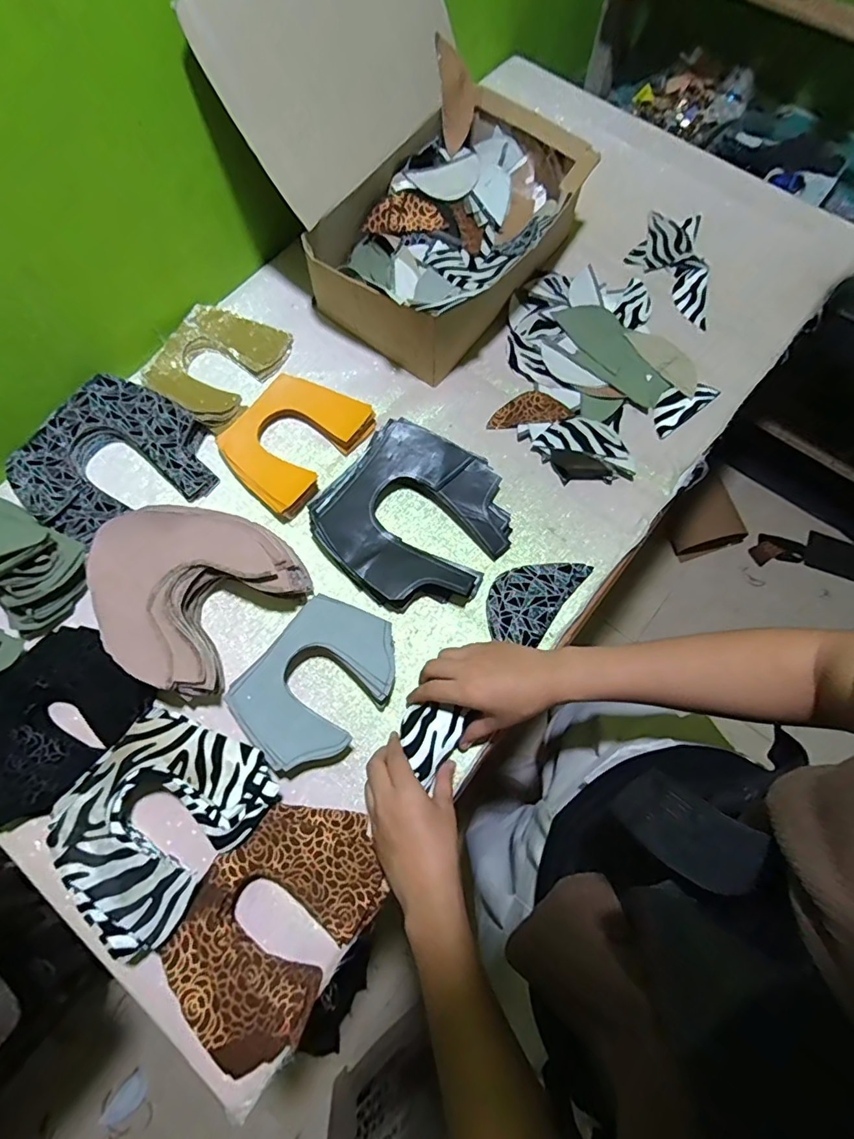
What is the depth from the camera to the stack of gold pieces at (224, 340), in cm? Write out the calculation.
Opposite edges: (278, 329), (202, 423)
Real size across the line of sight ≈ 14.8 cm
Apparent size = √((278 - 202)² + (423 - 329)²) = 121 px
Focal length ≈ 520 px
Distance = focal length × real size / apparent size = 520 × 14.8 / 121 = 63.6 cm
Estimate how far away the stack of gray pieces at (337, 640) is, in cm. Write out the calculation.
Opposite edges: (389, 622), (265, 758)
Real size across the line of sight ≈ 18.0 cm
Apparent size = √((389 - 265)² + (758 - 622)²) = 184 px
Distance = focal length × real size / apparent size = 520 × 18.0 / 184 = 50.9 cm
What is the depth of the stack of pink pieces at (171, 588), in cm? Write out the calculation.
Opposite edges: (88, 590), (312, 590)
Real size across the line of sight ≈ 22.4 cm
Apparent size = 312 - 88 = 224 px
Distance = focal length × real size / apparent size = 520 × 22.4 / 224 = 52.0 cm
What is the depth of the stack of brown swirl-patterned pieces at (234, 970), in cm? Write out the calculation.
Opposite edges: (360, 813), (209, 1055)
Real size across the line of sight ≈ 24.2 cm
Apparent size = √((360 - 209)² + (1055 - 813)²) = 285 px
Distance = focal length × real size / apparent size = 520 × 24.2 / 285 = 44.2 cm
